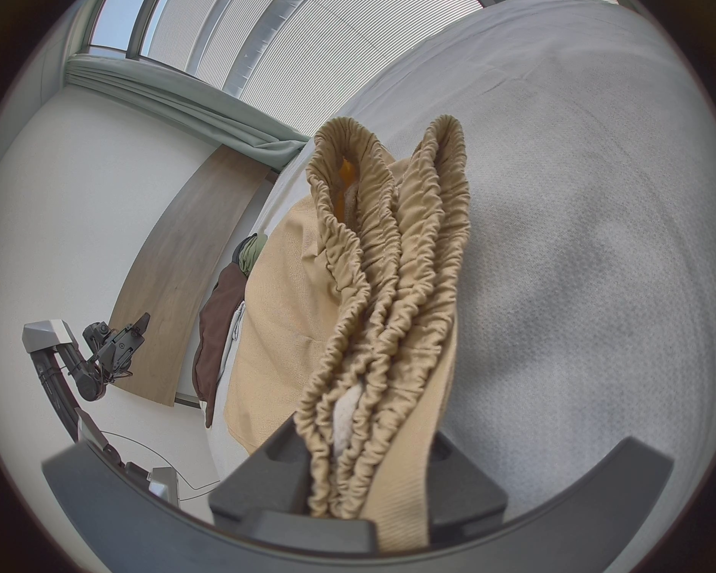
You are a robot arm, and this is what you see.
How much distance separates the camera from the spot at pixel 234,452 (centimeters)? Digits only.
18.4
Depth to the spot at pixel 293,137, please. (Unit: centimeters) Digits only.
98.0
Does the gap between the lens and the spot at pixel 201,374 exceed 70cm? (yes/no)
no
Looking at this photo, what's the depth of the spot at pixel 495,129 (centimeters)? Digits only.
7.9
